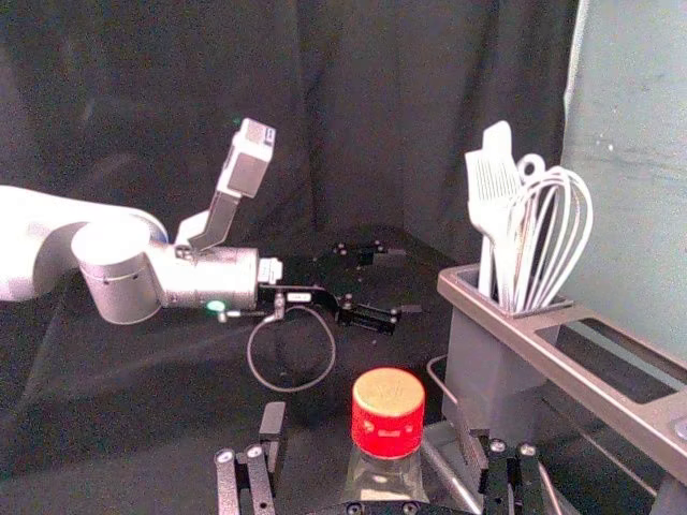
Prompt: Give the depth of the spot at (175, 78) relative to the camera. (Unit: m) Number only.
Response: 0.669

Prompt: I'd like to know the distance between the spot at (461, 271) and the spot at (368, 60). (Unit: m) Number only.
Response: 0.563

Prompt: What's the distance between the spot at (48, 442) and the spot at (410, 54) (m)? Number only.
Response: 0.748

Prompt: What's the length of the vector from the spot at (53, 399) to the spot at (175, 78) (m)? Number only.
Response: 0.499

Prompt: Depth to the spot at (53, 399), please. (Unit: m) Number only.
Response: 0.409

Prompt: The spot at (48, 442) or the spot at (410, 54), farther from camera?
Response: spot at (410, 54)

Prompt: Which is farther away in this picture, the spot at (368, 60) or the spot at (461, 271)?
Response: spot at (368, 60)

